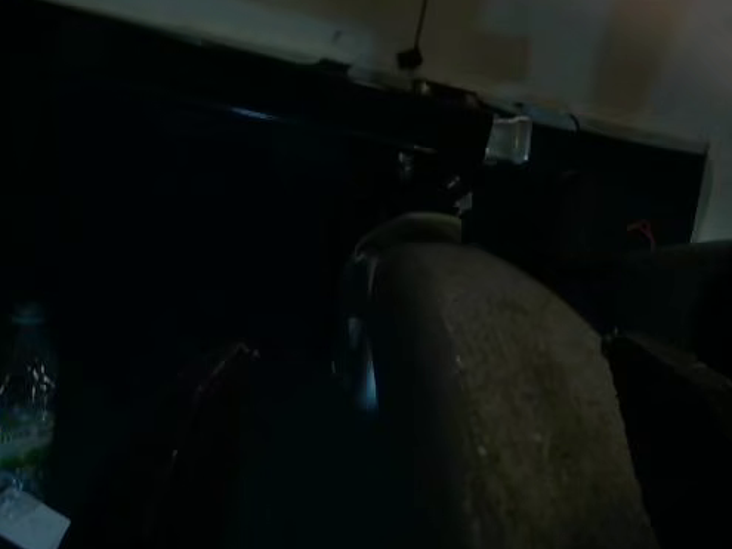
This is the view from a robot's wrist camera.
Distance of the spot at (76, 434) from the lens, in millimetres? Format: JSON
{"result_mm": 418}
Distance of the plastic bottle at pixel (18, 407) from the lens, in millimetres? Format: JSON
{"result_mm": 402}
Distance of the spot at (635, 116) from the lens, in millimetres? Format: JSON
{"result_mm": 408}
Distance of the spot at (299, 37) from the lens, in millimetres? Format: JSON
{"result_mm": 384}
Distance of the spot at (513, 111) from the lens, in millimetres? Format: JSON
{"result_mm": 398}
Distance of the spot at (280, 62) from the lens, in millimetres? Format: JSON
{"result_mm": 322}
